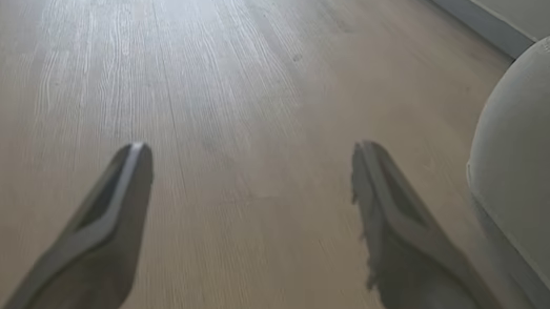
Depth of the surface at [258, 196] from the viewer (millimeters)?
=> That's 826 mm.
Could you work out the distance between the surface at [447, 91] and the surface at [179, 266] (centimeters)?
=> Close to 68.7 cm.
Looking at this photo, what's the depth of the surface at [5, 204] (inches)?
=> The camera is 30.8 in from the surface at [5, 204].
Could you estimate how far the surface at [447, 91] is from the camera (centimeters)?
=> That's 109.7 cm.
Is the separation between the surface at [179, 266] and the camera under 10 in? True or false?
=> False.
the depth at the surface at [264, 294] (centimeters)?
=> I'd estimate 68.8 cm.
